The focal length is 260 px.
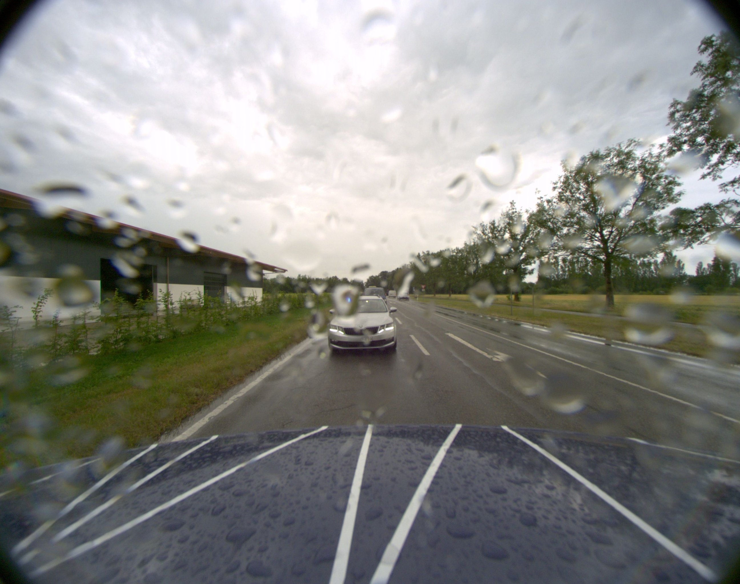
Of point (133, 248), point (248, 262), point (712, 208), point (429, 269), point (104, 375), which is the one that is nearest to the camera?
point (104, 375)

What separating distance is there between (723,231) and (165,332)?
2280 centimetres

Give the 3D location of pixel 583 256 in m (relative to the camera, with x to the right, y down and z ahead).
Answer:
(16.80, -3.01, 20.62)

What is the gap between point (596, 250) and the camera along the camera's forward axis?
20617mm

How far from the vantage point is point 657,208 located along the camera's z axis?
61.1ft

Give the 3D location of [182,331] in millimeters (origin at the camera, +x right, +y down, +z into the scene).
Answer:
(-7486, 1449, 10298)

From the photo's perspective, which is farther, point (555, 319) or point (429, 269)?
point (429, 269)

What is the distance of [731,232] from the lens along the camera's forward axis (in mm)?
10838

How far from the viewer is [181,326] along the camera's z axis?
32.5ft

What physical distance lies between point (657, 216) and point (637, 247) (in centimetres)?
237

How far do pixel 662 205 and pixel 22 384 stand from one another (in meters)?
34.0

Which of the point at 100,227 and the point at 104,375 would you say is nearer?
the point at 104,375

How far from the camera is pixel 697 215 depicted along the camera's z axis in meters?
12.6

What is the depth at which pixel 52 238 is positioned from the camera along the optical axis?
19.2 metres

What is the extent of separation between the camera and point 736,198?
31.1 feet

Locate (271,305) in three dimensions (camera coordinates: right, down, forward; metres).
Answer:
(-7.25, 0.80, 18.91)

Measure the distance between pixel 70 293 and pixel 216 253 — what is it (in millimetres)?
13133

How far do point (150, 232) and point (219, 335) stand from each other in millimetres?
17108

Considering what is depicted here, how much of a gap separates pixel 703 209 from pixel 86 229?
40.5m

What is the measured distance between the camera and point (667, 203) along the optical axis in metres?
18.6

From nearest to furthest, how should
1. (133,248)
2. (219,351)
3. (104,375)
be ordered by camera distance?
(104,375) < (219,351) < (133,248)

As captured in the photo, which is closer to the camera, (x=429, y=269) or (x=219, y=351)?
(x=219, y=351)

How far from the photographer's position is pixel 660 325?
1338 centimetres
